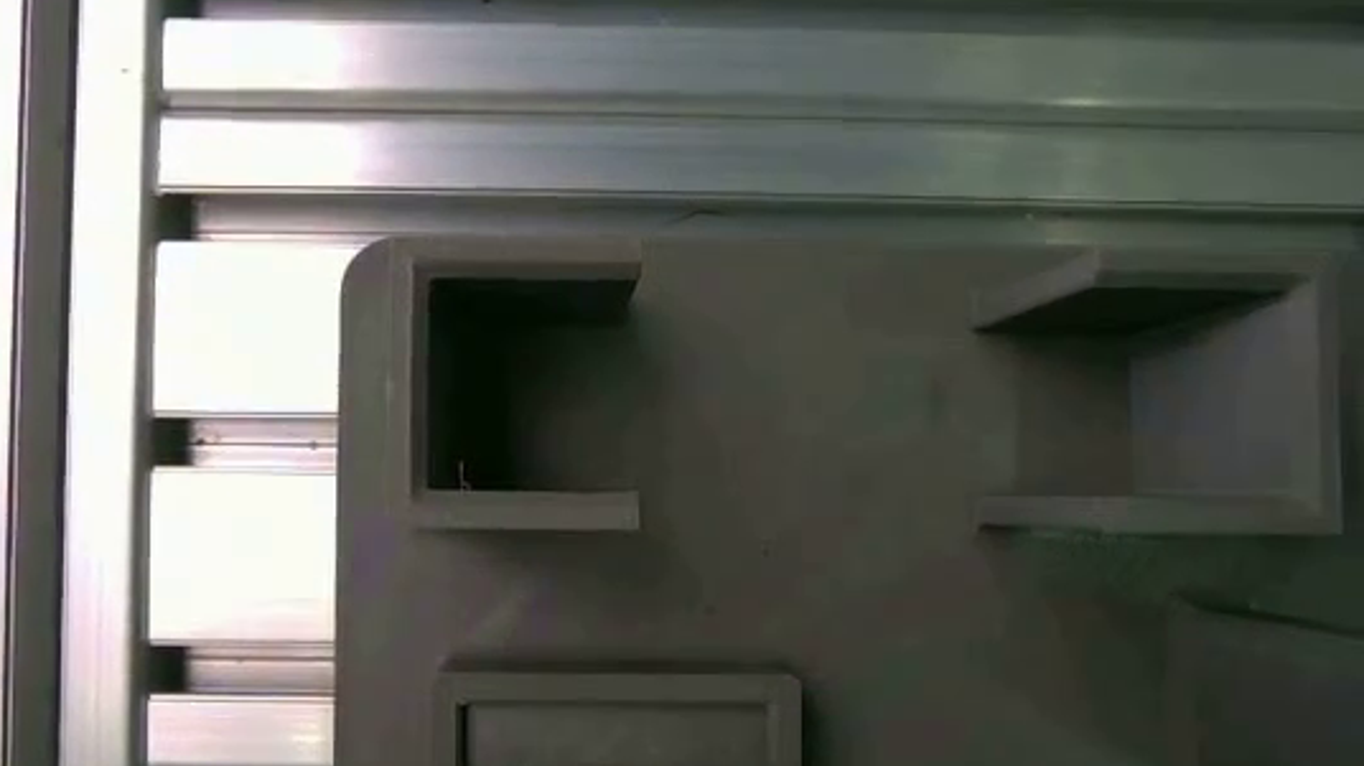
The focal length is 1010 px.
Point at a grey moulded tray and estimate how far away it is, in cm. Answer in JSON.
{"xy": [1176, 395], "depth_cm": 15.7}
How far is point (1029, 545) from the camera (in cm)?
17.0
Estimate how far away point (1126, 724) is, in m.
0.170
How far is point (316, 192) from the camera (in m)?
0.179
